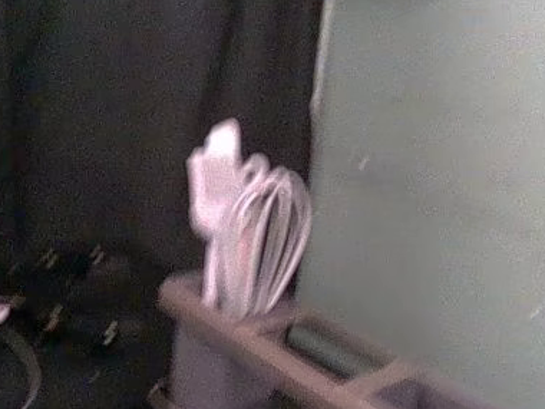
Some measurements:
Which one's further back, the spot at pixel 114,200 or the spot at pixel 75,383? spot at pixel 114,200
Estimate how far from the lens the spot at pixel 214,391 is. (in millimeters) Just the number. 337
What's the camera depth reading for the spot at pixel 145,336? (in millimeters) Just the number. 618
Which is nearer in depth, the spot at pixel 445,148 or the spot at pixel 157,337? spot at pixel 157,337
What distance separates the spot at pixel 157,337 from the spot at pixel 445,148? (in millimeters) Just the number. 491
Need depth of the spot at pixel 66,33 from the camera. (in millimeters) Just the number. 799
